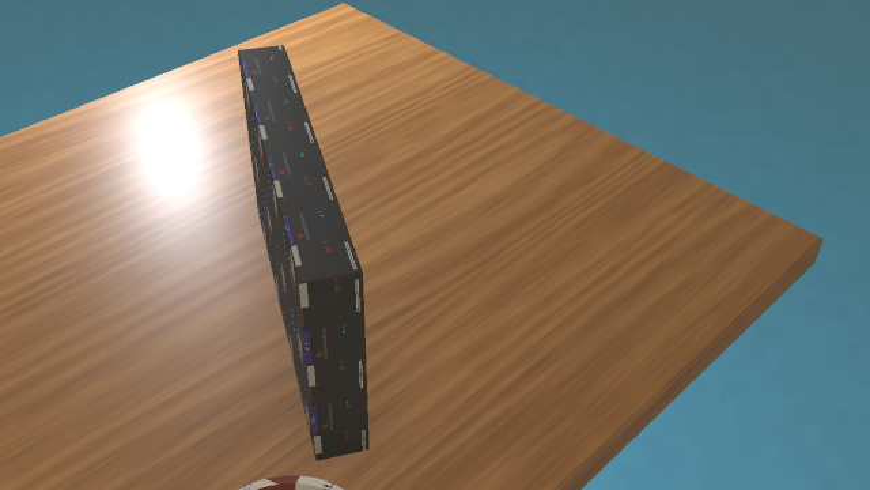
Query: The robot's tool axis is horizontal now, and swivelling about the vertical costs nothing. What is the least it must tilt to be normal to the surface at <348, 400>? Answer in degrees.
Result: 0 degrees
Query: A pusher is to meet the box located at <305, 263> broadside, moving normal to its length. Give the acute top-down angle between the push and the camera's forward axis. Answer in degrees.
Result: 74 degrees
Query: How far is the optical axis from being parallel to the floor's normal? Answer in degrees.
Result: 50 degrees
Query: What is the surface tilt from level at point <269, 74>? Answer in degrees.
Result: 0 degrees
